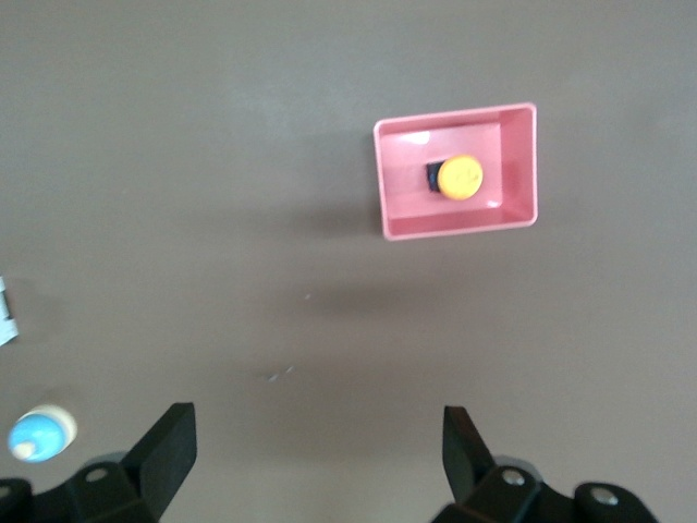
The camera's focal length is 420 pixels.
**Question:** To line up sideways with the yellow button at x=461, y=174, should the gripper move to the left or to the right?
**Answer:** Right

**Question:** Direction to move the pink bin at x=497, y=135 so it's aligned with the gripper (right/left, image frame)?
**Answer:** Left

